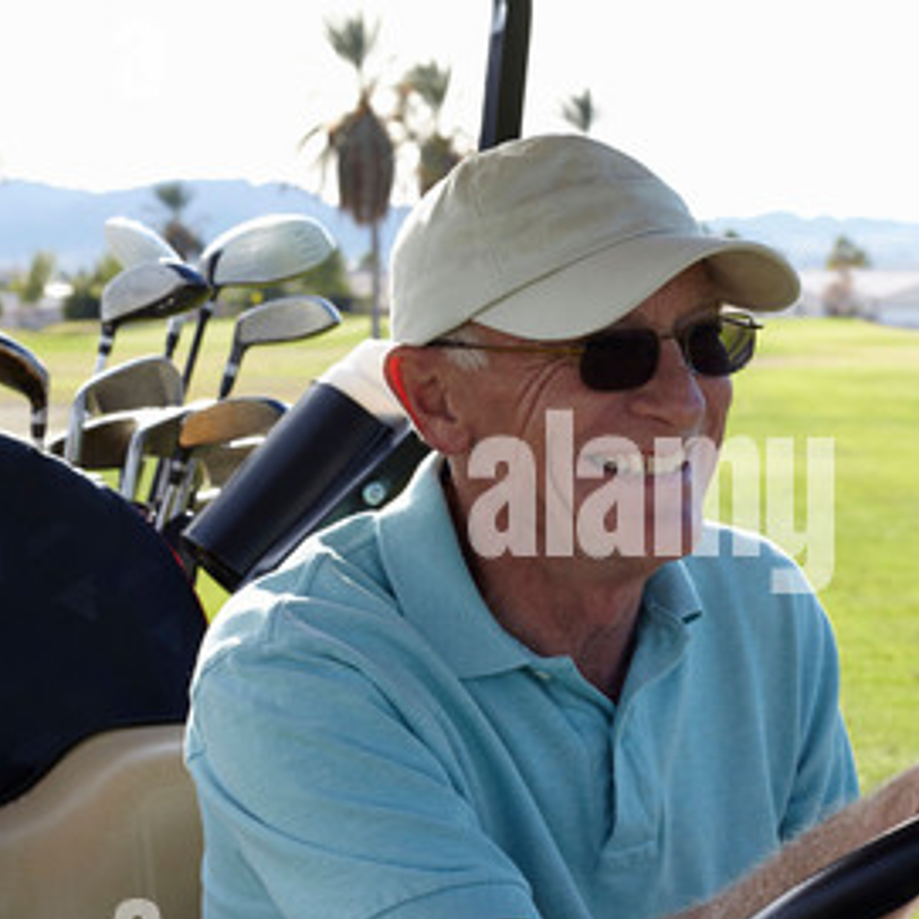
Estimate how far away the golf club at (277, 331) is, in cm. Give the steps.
Edges: (217, 392), (340, 313)
Real size ≈ 28.0 cm
Size in the image = √((340 - 217)² + (392 - 313)²) = 146 px
Focal length ≈ 1740 px
Distance from the camera = focal length × real size / size in the image = 1740 × 28.0 / 146 = 333.7 cm
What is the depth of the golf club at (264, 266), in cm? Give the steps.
Edges: (182, 375), (333, 239)
Real size ≈ 35.1 cm
Size in the image = √((333 - 182)² + (375 - 239)²) = 203 px
Distance from the camera = focal length × real size / size in the image = 1740 × 35.1 / 203 = 300.9 cm
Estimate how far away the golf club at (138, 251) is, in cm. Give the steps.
Edges: (107, 218), (177, 344)
Real size ≈ 26.5 cm
Size in the image = √((177 - 107)² + (344 - 218)²) = 144 px
Distance from the camera = focal length × real size / size in the image = 1740 × 26.5 / 144 = 320.2 cm
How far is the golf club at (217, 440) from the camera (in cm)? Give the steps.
Edges: (270, 398), (156, 524)
Real size ≈ 27.0 cm
Size in the image = √((270 - 156)² + (524 - 398)²) = 170 px
Distance from the camera = focal length × real size / size in the image = 1740 × 27.0 / 170 = 276.4 cm
